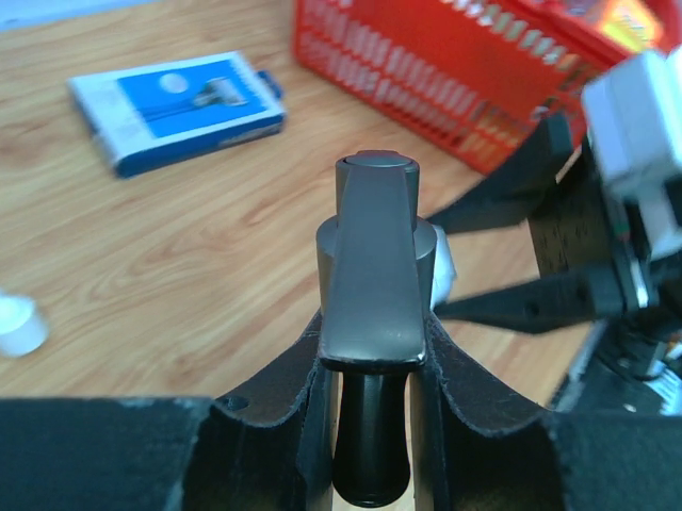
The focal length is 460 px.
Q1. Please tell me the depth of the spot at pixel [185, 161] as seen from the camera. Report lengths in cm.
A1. Estimated at 51.2 centimetres.

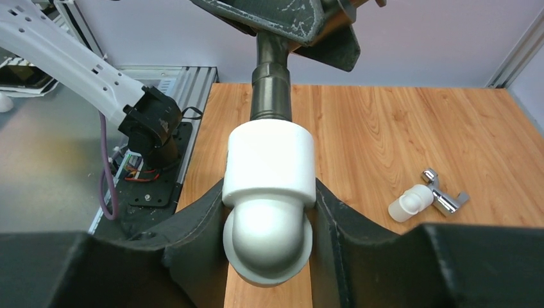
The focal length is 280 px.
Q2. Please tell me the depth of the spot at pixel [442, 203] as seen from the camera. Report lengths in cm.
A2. Estimated at 44.0 centimetres.

